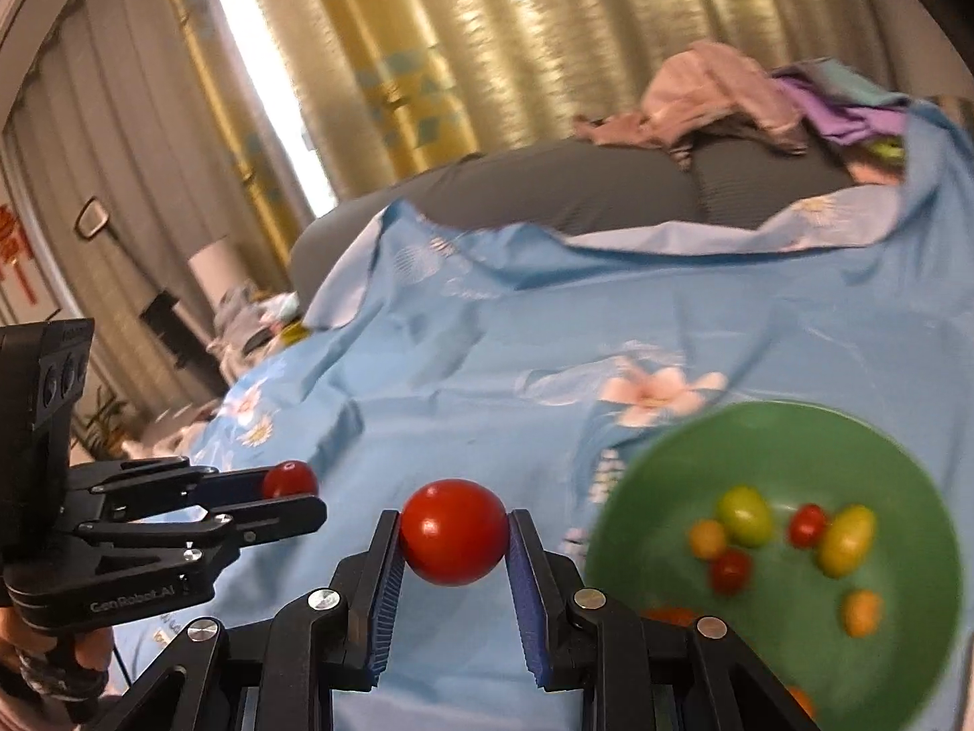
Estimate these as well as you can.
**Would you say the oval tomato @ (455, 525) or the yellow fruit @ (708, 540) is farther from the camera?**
yellow fruit

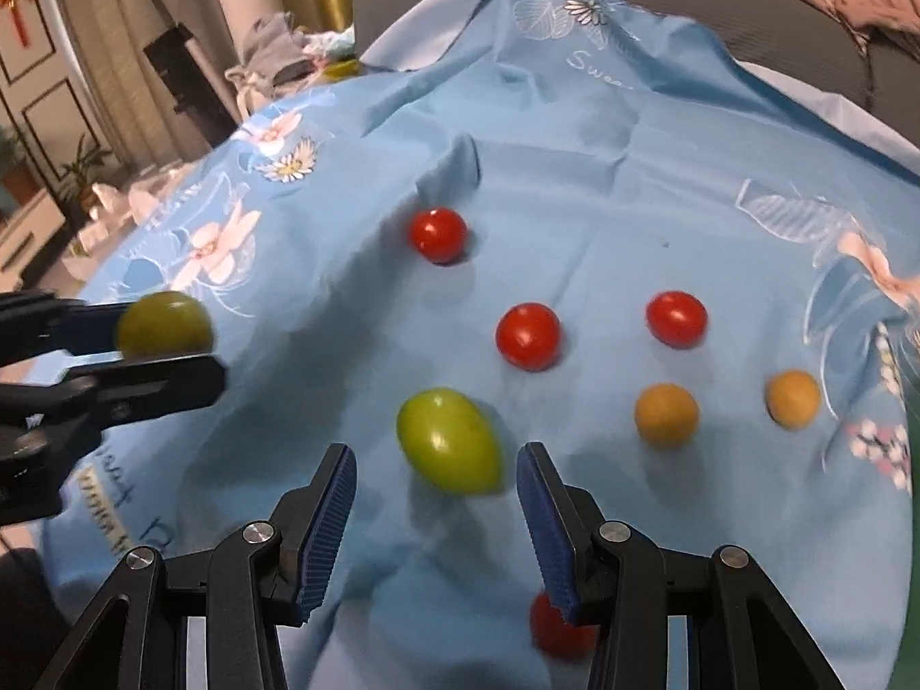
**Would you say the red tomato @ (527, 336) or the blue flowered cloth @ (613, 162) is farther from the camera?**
blue flowered cloth

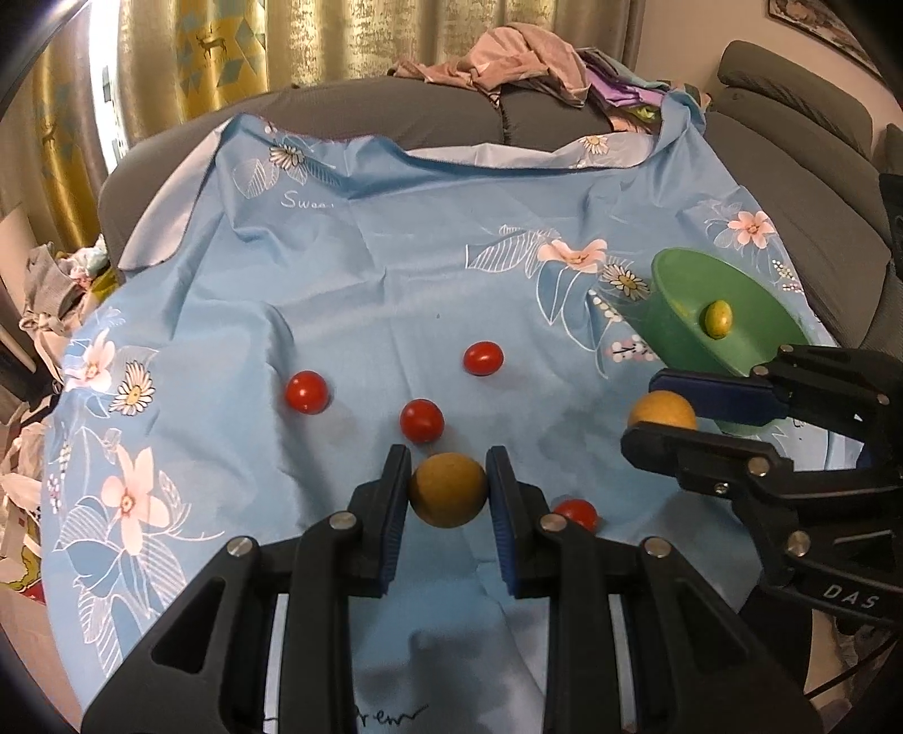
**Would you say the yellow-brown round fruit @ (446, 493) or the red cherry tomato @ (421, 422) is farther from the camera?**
red cherry tomato

